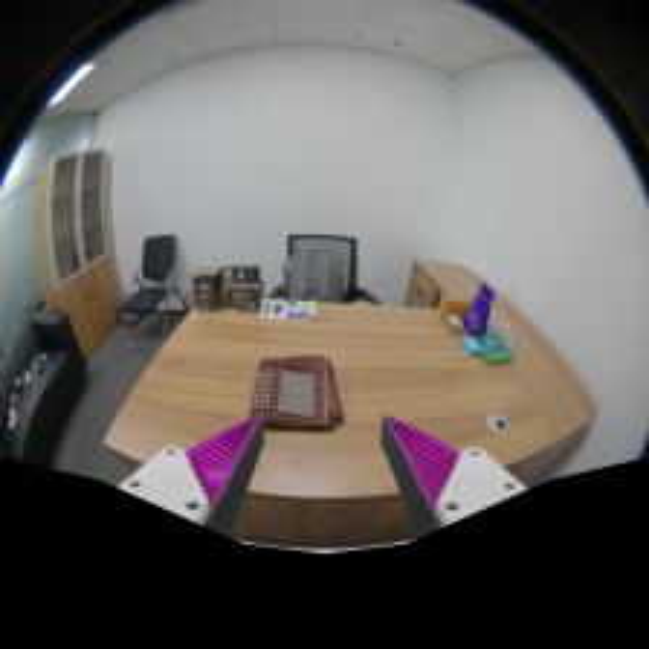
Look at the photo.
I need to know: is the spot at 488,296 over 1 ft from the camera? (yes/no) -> yes
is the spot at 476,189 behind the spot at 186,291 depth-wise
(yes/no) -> no
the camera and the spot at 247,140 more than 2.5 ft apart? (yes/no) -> yes
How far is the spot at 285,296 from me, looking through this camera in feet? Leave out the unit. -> 4.5
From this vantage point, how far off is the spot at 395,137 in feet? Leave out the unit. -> 4.9
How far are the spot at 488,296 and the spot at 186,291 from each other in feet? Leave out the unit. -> 7.4
